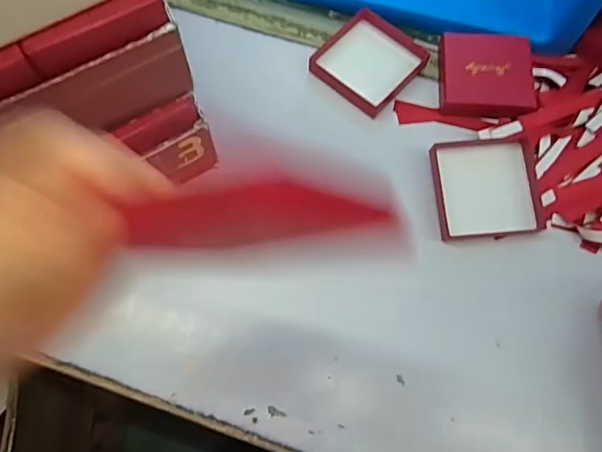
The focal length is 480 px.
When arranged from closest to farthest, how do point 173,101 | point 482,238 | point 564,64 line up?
point 173,101 < point 482,238 < point 564,64

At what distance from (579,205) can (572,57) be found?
0.171 meters

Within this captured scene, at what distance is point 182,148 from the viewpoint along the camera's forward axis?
0.423 metres

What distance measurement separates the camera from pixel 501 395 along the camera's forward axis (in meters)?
0.403

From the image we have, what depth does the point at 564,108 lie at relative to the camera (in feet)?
1.568

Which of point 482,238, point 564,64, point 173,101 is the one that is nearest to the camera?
point 173,101

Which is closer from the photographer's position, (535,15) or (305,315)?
(305,315)

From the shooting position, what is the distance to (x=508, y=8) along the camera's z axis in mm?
534

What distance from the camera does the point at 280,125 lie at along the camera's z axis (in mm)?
499

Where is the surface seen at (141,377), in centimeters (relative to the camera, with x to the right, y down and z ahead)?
(-13.5, 12.8, 40.5)

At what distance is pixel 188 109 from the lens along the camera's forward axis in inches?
15.71

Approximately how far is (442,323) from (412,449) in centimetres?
10.7

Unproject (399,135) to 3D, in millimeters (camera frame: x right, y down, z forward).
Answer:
(99, -91, 483)

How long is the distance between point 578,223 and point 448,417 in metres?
0.220

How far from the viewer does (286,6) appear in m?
0.561

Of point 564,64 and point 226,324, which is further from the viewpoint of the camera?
point 564,64

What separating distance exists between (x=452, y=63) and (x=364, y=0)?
0.135 meters

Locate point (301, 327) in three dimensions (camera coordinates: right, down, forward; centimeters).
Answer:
(0.1, 8.7, 41.5)

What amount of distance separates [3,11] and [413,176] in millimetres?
347

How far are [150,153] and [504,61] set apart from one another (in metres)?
0.364

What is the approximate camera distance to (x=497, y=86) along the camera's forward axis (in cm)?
48.3

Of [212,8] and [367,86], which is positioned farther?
[212,8]

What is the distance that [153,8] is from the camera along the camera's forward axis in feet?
1.027
